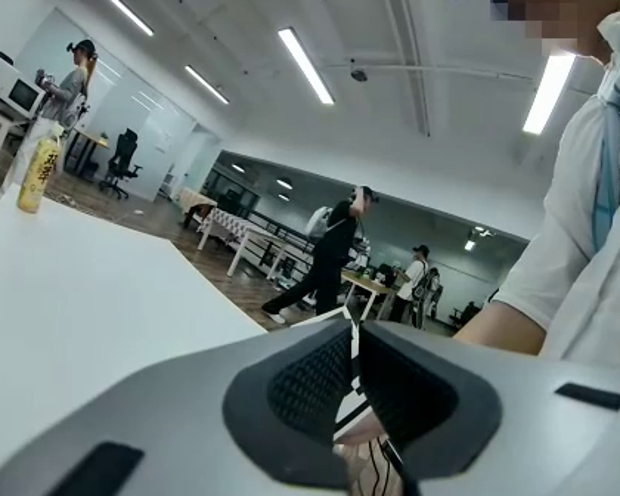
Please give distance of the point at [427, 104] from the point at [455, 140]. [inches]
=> 30.5 in
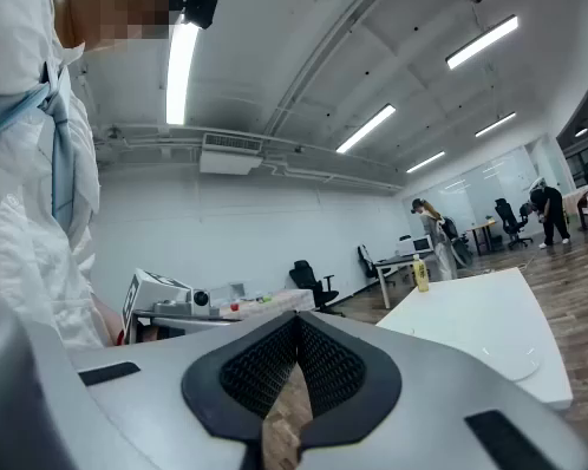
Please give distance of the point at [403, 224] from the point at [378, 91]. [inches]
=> 175.7 in
